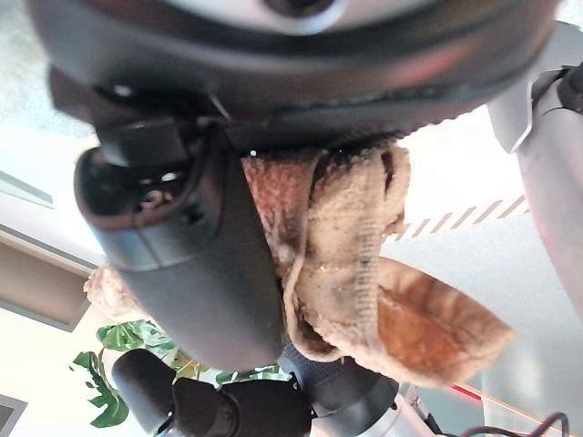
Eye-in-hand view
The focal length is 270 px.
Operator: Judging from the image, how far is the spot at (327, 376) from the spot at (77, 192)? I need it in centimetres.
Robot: 17.7 centimetres
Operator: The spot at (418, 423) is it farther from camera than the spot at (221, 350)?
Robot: yes
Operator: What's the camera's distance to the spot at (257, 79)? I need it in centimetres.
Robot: 4.8 centimetres
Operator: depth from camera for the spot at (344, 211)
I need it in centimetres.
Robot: 7.7 centimetres
